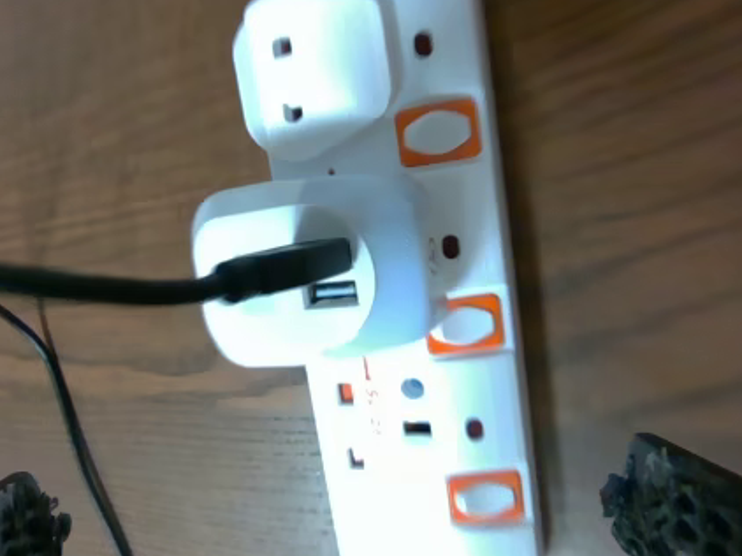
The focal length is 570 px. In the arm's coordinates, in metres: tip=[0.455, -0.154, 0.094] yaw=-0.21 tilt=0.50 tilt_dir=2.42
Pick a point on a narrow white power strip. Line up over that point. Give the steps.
Narrow white power strip: at (419, 405)
Spot straight below the gripper: (433, 363)
Offset right in the image: about -0.003 m
Offset up in the image: about -0.013 m
Image right, in the arm's axes = (cos(yaw), sin(yaw)) = (cos(-0.21), sin(-0.21)) = (0.978, -0.208)
Image up, in the arm's axes = (-sin(yaw), cos(yaw)) = (0.208, 0.978)
Move = offset right * image right + offset up * image up = -0.003 * (0.978, -0.208) + (-0.013) * (0.208, 0.978) = (-0.006, -0.012) m
New position = tip + move = (0.455, -0.154) + (-0.006, -0.012) = (0.449, -0.166) m
Length of the move = sqrt((-0.006)^2 + (-0.012)^2) = 0.013 m
Lined up before the move (within 0.02 m)? 0.013 < 0.02, so yes
